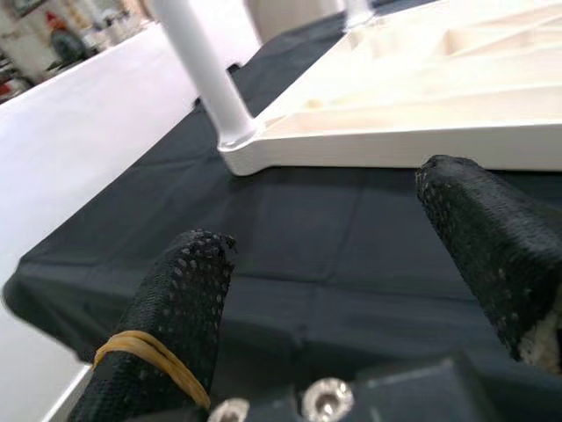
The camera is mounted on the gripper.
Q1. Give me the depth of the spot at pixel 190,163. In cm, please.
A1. ~46.9 cm

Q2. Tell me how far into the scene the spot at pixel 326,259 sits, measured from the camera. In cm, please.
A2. ~22.5 cm

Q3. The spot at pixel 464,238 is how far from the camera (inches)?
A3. ~3.0 in

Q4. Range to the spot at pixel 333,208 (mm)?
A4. ~262 mm

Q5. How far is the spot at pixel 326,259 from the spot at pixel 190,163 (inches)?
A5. ~11.8 in

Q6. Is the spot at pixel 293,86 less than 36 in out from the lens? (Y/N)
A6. Y

